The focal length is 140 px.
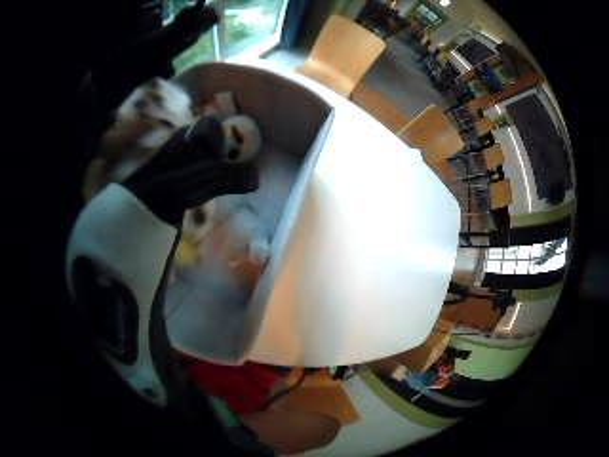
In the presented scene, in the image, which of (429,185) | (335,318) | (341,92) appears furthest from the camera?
(341,92)

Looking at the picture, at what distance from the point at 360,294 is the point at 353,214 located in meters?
0.218

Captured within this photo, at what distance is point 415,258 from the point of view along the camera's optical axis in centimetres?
40.6

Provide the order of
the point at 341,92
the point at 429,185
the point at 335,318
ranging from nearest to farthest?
1. the point at 335,318
2. the point at 429,185
3. the point at 341,92

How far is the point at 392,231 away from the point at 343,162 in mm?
244

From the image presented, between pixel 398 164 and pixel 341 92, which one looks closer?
pixel 398 164

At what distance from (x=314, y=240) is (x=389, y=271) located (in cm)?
24.8

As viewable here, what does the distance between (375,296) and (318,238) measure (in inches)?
9.64

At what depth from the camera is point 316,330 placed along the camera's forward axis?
311 mm

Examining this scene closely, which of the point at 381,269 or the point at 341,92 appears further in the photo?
the point at 341,92

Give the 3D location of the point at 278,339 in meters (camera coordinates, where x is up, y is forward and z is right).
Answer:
(-0.300, 0.286, -0.076)

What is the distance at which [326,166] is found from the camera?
13.84 inches

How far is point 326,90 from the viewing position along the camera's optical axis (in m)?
0.481

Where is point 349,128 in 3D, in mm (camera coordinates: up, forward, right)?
(292, 399, 128)

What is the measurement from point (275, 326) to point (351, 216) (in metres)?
0.335

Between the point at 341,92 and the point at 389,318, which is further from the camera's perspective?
the point at 341,92

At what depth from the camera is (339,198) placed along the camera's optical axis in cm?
35.3

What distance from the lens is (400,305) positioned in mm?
382

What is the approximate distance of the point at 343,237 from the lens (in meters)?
0.350

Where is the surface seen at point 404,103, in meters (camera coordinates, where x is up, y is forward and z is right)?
(1.166, 0.986, 0.954)

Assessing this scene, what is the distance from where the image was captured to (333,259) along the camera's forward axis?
13.36 inches

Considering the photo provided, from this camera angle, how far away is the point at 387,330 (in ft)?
1.191

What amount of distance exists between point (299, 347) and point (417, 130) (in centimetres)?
109.1
